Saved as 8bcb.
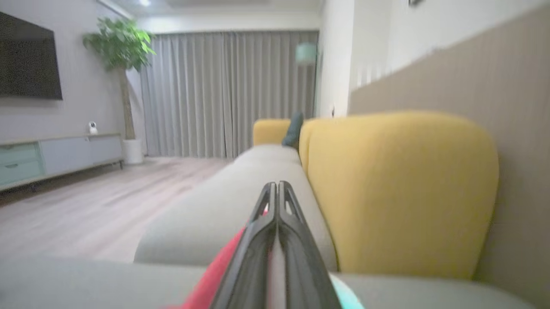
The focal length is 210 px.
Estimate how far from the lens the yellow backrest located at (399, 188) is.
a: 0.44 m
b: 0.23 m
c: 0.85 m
a: 0.44 m
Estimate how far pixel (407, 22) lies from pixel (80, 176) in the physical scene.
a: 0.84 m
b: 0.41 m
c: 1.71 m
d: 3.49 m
d: 3.49 m
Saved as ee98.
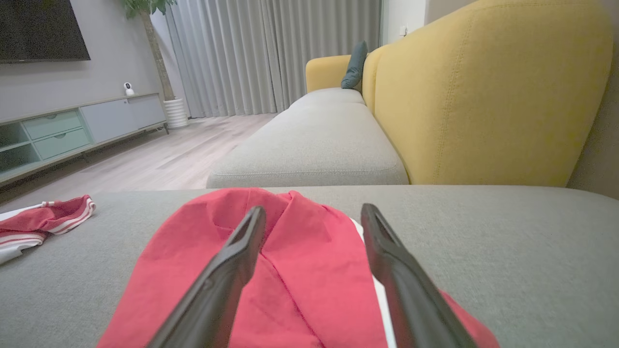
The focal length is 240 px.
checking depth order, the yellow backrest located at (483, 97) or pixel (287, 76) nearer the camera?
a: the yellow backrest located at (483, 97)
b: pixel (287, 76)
a: the yellow backrest located at (483, 97)
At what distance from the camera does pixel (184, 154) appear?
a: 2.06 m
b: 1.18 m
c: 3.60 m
a: 2.06 m
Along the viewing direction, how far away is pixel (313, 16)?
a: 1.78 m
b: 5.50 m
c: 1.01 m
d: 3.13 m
d: 3.13 m
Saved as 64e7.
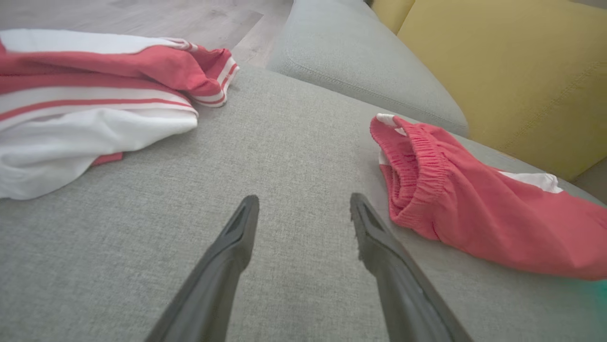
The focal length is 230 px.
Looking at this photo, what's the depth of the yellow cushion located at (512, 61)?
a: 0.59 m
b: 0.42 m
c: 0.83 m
a: 0.59 m
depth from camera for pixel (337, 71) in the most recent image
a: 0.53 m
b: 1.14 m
a: 0.53 m
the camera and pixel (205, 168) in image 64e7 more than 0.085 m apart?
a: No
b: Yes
b: Yes
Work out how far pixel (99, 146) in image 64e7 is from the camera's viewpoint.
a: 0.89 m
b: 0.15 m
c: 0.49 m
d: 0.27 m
b: 0.15 m
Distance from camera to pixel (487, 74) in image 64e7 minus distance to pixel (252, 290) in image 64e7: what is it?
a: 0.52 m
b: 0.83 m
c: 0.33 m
a: 0.52 m
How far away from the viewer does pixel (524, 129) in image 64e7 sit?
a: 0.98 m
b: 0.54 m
b: 0.54 m
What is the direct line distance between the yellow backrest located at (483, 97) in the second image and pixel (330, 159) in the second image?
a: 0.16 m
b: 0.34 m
b: 0.34 m
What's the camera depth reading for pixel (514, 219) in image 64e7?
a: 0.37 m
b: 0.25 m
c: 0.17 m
c: 0.17 m
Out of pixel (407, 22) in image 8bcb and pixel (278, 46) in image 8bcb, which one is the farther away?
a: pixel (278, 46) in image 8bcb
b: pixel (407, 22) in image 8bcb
a: pixel (278, 46) in image 8bcb
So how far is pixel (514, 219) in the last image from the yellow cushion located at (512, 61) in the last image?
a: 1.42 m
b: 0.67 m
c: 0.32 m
b: 0.67 m
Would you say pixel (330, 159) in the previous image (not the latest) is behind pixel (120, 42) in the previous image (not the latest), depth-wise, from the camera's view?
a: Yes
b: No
b: No
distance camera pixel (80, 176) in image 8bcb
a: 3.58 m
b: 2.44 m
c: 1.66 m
b: 2.44 m
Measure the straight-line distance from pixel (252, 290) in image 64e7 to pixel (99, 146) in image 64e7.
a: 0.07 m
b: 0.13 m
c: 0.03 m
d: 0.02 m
b: 0.13 m
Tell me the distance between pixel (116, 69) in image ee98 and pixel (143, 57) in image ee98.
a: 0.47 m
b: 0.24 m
a: 0.47 m
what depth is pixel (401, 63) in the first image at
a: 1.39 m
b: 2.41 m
a: 1.39 m
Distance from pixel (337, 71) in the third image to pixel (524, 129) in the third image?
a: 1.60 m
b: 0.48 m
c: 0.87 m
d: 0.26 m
b: 0.48 m
